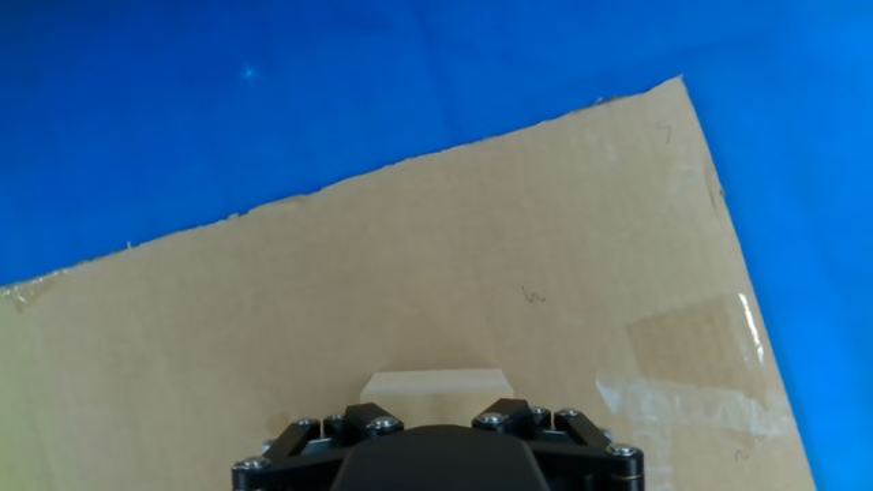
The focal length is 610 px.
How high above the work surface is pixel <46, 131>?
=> Around 0.0 cm
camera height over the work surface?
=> Around 30.7 cm
